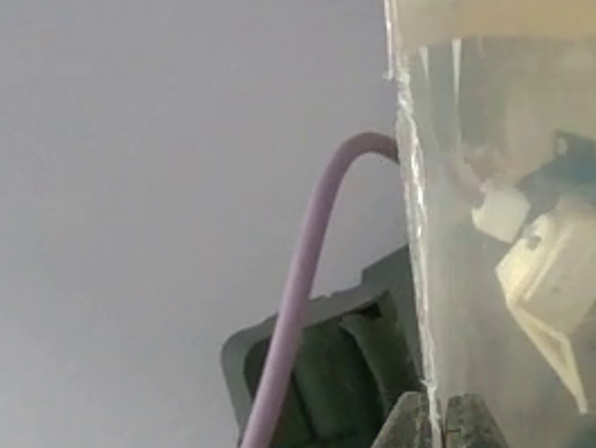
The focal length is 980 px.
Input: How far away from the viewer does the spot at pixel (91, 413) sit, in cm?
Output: 73.8
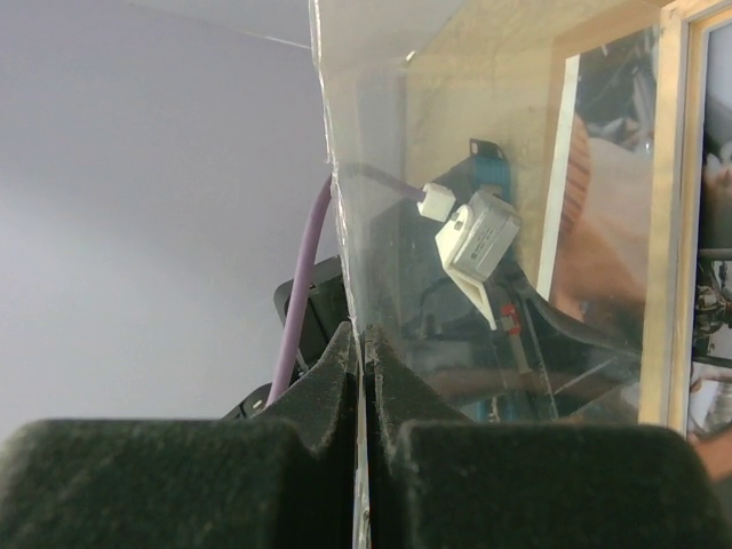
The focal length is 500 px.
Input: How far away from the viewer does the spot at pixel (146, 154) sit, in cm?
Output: 66.3
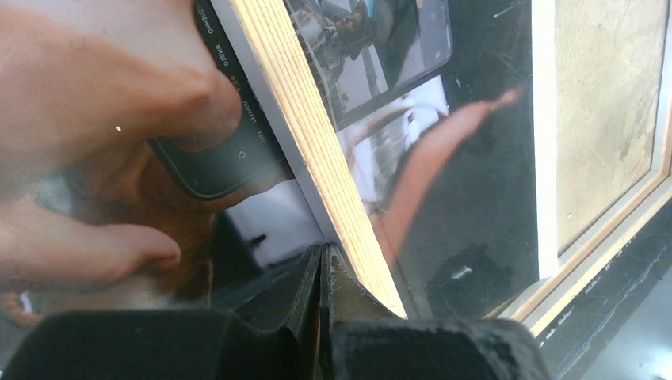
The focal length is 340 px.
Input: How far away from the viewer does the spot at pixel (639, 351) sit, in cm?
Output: 44.5
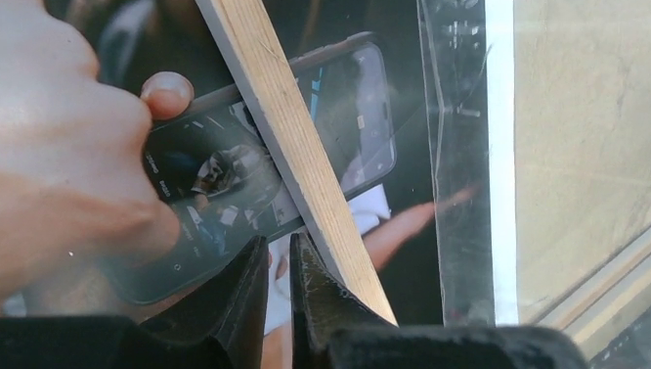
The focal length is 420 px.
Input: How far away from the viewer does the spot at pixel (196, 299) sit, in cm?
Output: 8.6
